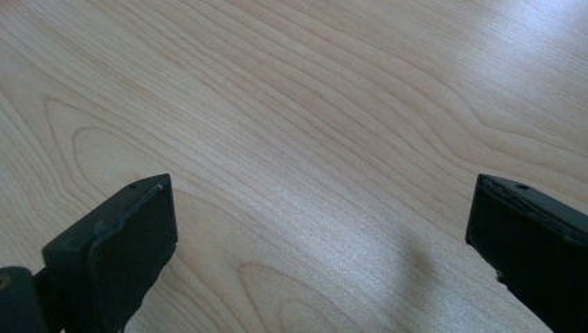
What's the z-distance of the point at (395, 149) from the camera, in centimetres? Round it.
Approximately 14 centimetres
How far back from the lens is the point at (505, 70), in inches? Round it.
Approximately 6 inches
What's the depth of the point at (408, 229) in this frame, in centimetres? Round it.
Approximately 12 centimetres
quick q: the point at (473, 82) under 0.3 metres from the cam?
Yes
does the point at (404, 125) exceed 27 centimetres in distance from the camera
No
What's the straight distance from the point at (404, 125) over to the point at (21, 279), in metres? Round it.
Approximately 0.14 metres
